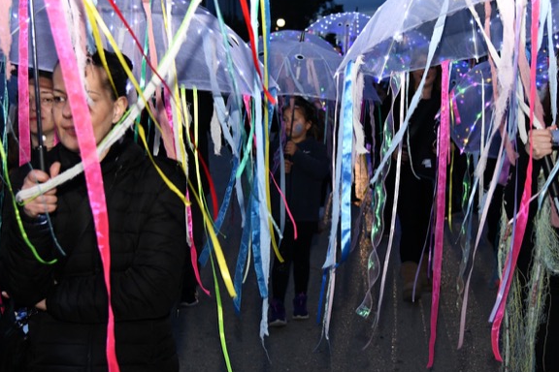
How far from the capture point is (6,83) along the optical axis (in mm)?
3107

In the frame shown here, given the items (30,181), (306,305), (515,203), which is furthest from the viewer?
(306,305)

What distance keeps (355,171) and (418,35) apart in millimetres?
3754

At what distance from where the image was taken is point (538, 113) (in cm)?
345

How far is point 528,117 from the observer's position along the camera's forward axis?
3697 mm

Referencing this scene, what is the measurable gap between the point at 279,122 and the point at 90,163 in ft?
11.8

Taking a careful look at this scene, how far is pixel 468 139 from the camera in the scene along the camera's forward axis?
5.92 metres

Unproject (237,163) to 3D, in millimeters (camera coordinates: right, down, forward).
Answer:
(-176, -96, 3683)

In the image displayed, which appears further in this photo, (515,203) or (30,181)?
(515,203)

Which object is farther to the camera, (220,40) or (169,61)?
(220,40)

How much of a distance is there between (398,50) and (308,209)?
1.77 meters

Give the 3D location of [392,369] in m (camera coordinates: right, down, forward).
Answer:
(0.67, 1.09, 5.19)

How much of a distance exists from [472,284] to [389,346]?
1680 mm

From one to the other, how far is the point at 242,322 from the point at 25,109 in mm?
3526

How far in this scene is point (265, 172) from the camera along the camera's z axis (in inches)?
124

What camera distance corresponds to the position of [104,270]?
7.86 feet

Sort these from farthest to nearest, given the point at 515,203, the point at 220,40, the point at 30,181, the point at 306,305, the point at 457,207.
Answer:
the point at 457,207
the point at 306,305
the point at 220,40
the point at 515,203
the point at 30,181

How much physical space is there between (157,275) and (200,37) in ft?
6.84

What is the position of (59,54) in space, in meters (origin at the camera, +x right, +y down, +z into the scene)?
(-0.57, -0.34, 2.29)

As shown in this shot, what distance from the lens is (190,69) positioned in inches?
180

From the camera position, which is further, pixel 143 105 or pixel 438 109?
pixel 438 109

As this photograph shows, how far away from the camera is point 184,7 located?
13.9 ft

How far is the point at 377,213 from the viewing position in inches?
197
